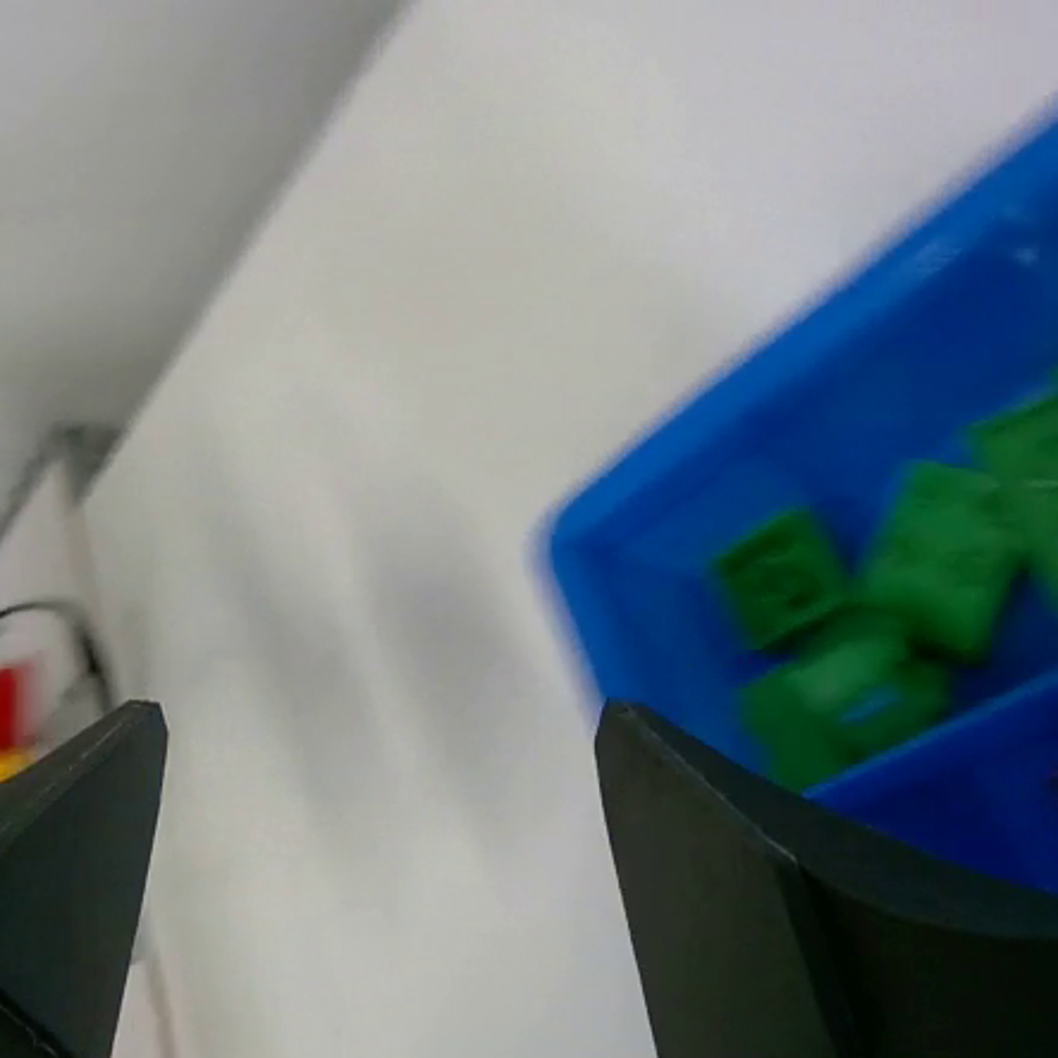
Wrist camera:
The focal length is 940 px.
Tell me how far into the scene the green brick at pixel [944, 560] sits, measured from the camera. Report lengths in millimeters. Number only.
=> 239
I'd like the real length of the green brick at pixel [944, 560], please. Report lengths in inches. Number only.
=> 1.8
